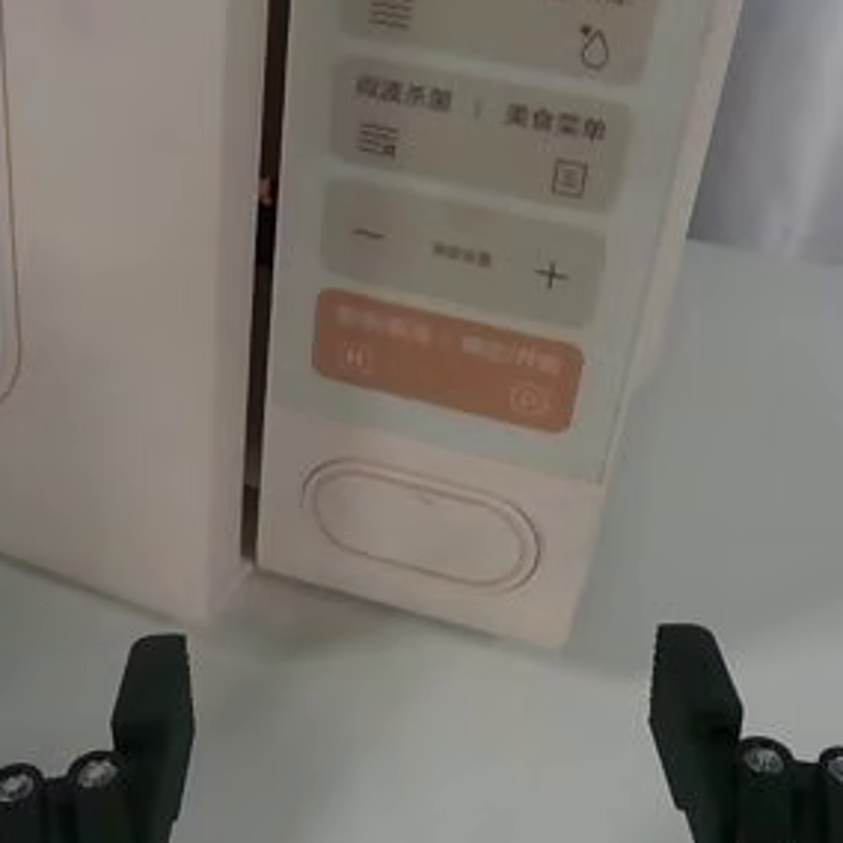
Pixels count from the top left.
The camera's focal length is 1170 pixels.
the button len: 5.8 cm
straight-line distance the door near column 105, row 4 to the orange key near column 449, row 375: 10.5 cm
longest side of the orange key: 5.8 cm
